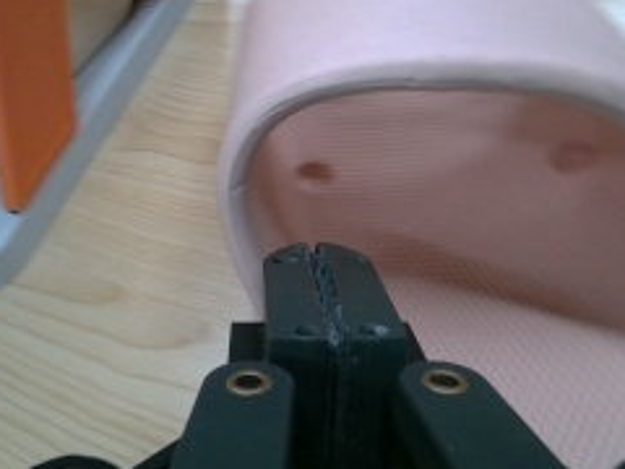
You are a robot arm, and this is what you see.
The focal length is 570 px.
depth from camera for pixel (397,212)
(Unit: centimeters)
16.3

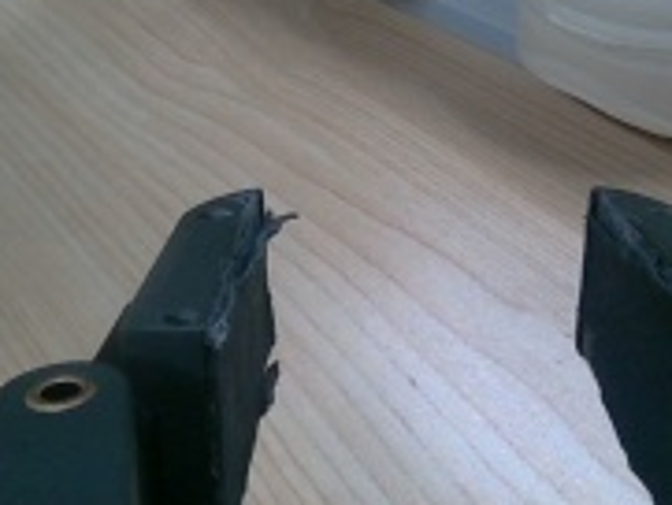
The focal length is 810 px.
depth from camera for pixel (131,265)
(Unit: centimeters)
25.3

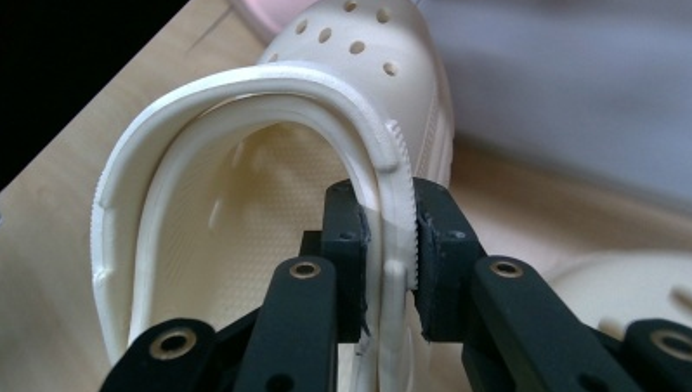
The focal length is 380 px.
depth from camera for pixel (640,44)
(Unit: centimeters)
20.8

